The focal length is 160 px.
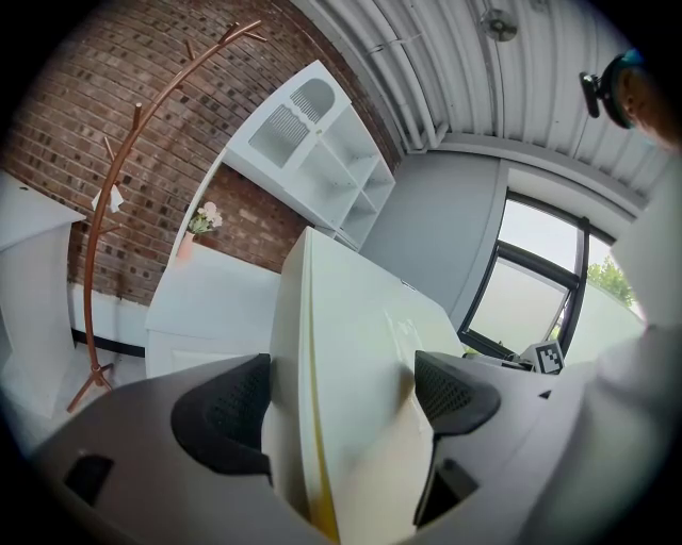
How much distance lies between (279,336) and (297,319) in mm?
21

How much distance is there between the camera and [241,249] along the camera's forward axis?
3.006ft

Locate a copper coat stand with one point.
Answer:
(91, 256)

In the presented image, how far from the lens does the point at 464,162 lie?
3.801 feet

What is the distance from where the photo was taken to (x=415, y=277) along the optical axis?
120.1cm

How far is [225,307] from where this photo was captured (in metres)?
0.65

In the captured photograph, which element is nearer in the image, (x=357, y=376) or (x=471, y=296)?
(x=357, y=376)

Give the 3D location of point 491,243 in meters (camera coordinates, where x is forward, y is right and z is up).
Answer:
(0.930, 1.099, 0.228)

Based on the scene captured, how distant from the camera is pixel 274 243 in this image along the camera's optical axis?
1058mm

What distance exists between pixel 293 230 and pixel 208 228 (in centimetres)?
57.4

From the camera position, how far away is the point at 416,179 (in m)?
1.41

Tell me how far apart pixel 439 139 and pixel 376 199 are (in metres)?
0.91

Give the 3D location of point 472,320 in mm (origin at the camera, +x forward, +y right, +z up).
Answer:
(996, 975, -354)

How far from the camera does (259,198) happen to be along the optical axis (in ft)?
2.85

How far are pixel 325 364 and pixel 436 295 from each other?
123.4 cm

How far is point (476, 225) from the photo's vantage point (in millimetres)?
1015

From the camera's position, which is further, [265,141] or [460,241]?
[460,241]

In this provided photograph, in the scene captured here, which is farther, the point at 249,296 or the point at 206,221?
the point at 249,296
